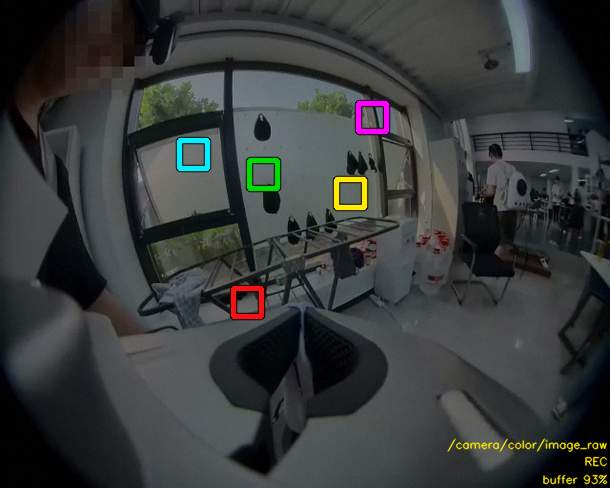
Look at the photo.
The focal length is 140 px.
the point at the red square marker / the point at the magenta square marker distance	2.407 m
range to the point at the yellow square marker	1.518 m
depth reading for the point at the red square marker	1.071 m
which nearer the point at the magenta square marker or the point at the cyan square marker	the point at the cyan square marker
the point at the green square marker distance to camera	1.132 m
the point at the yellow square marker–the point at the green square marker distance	0.932 m
